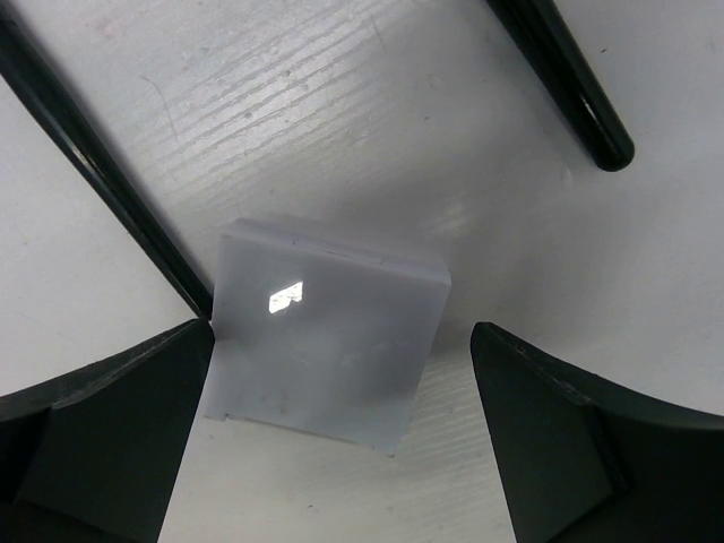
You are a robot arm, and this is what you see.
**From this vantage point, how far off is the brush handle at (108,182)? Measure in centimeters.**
The brush handle at (108,182) sits about 13.6 cm away.

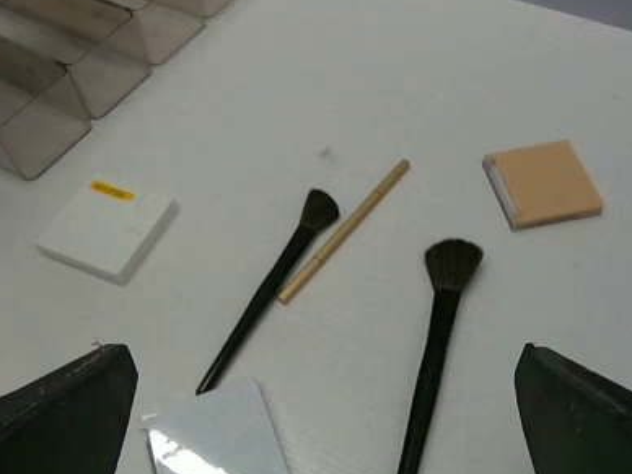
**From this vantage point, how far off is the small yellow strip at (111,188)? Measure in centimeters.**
The small yellow strip at (111,188) sits about 49.0 cm away.

